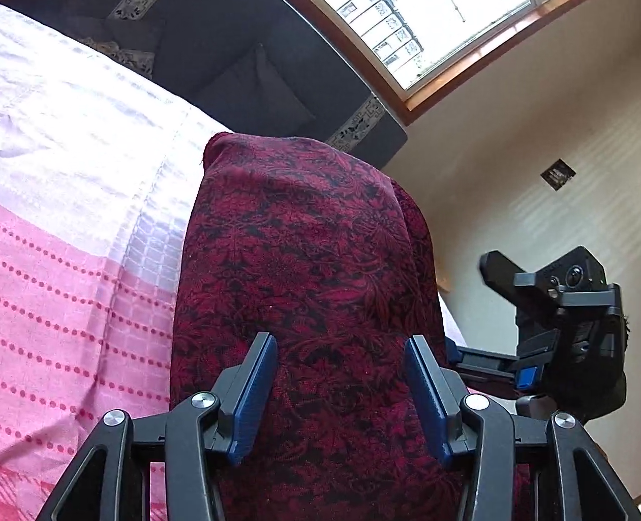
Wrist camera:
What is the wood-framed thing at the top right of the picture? A window
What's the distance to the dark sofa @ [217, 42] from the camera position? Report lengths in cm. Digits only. 84.3
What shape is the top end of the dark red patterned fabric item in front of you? Rounded
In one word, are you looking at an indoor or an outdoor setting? Indoor
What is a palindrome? A palindrome is a word or phrase that reads the same forwards and backwards.
